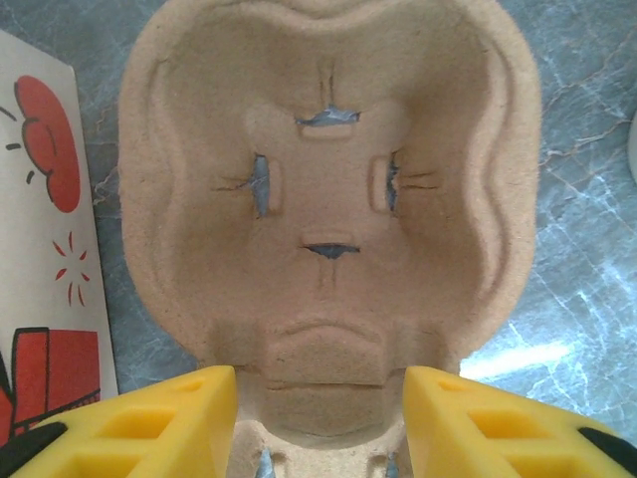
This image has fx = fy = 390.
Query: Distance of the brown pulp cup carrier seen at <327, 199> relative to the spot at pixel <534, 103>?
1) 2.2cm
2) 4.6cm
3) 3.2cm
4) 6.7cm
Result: 4) 6.7cm
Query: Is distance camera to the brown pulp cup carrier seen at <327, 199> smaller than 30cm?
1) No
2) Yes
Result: 2) Yes
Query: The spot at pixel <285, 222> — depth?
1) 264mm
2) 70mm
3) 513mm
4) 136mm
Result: 4) 136mm
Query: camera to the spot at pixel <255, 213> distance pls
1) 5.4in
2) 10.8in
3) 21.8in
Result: 1) 5.4in
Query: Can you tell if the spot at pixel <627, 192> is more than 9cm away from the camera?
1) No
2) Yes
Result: 2) Yes
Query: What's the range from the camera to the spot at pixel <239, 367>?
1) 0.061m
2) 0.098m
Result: 2) 0.098m
